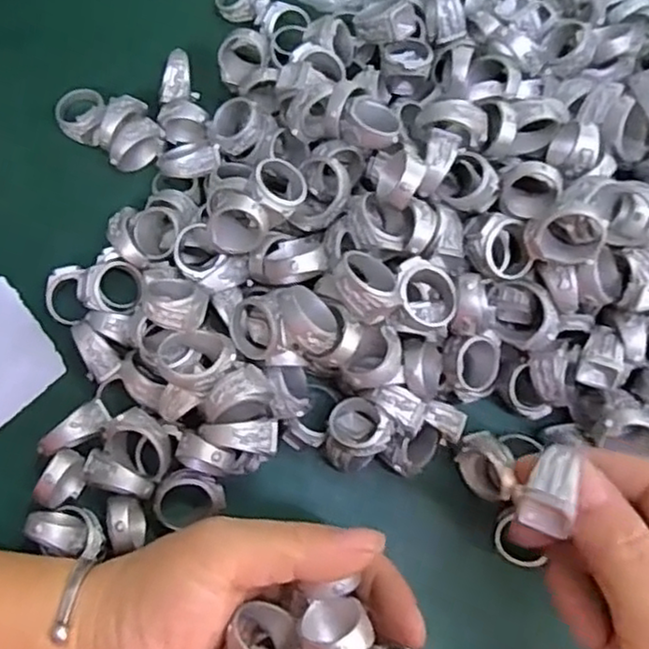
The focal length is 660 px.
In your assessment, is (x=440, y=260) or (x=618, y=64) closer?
(x=440, y=260)

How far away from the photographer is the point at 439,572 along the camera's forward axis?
0.30 meters

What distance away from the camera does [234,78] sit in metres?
0.31

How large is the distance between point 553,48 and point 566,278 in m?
0.11

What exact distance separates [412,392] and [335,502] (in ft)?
0.21

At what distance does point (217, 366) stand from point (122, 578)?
82mm

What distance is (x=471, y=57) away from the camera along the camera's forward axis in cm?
29.8

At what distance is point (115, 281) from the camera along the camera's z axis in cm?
28.9

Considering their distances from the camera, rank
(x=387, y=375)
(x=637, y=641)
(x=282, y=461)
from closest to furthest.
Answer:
(x=637, y=641) < (x=387, y=375) < (x=282, y=461)

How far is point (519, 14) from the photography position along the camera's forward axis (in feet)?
1.02

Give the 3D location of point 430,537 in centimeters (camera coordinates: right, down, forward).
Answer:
(4.3, 9.1, 30.3)

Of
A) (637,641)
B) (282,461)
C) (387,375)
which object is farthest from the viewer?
(282,461)

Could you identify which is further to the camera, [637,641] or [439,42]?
[439,42]

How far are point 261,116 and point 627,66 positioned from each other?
168 millimetres

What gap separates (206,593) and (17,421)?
0.12 metres

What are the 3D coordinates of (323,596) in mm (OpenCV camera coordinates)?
(-2, 88, 225)

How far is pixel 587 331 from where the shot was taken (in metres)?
0.29

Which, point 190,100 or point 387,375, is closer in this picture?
point 387,375

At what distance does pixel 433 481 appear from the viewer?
11.91 inches

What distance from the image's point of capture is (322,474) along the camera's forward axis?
0.30 meters

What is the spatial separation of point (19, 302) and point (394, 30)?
21.2 centimetres

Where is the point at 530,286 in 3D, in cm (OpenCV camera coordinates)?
(8.0, -1.6, 28.3)

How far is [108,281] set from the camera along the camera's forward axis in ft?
0.94
